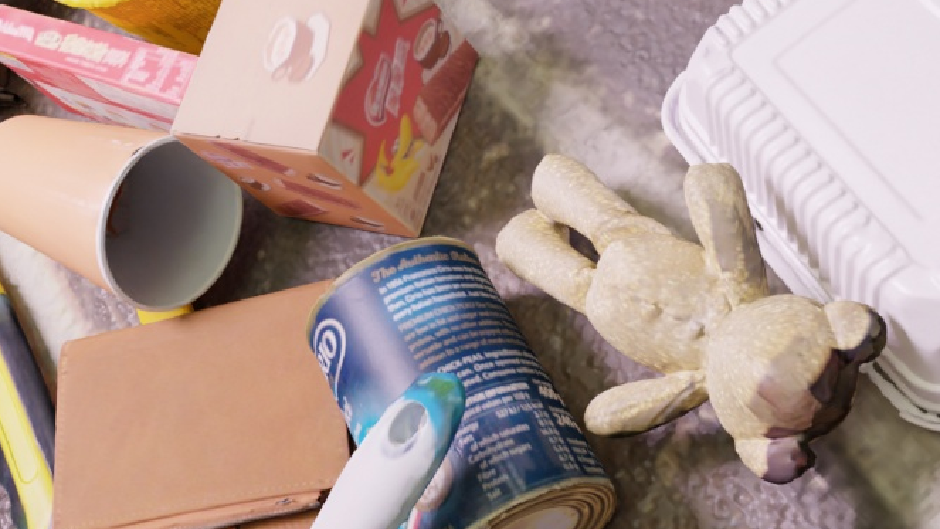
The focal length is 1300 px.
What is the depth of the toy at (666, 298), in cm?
46.5
